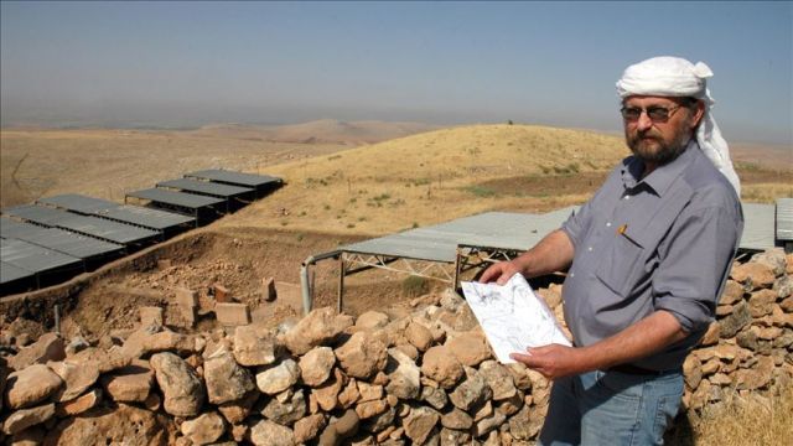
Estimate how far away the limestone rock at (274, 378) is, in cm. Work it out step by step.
Edges: (257, 387), (298, 367)
Physical size ≈ 32.2 cm
Size in pixels = √((298 - 257)² + (387 - 367)²) = 46 px
Focal length ≈ 570 px
Depth = focal length × physical size / size in pixels = 570 × 32.2 / 46 = 399.0 cm
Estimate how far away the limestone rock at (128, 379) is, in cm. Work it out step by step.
Edges: (101, 381), (154, 381)
Physical size ≈ 33.0 cm
Size in pixels = 154 - 101 = 53 px
Depth = focal length × physical size / size in pixels = 570 × 33.0 / 53 = 354.9 cm
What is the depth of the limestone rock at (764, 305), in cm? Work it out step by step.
Edges: (747, 302), (776, 302)
Physical size ≈ 28.5 cm
Size in pixels = 776 - 747 = 29 px
Depth = focal length × physical size / size in pixels = 570 × 28.5 / 29 = 560.2 cm
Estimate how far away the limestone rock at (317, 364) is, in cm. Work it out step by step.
Edges: (317, 346), (317, 386)
Physical size ≈ 28.7 cm
Size in pixels = 386 - 346 = 40 px
Depth = focal length × physical size / size in pixels = 570 × 28.7 / 40 = 409.0 cm
